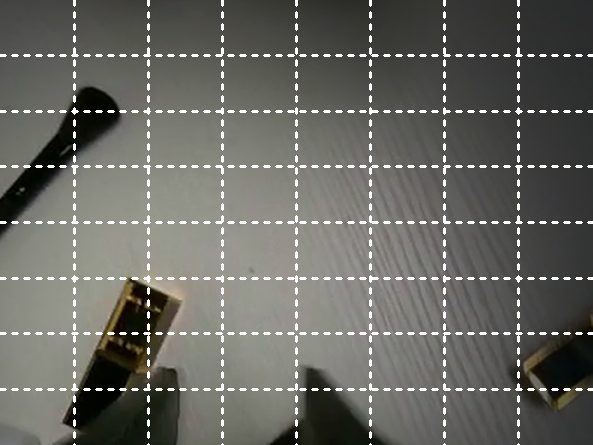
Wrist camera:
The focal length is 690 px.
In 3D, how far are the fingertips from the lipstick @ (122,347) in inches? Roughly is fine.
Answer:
7 inches
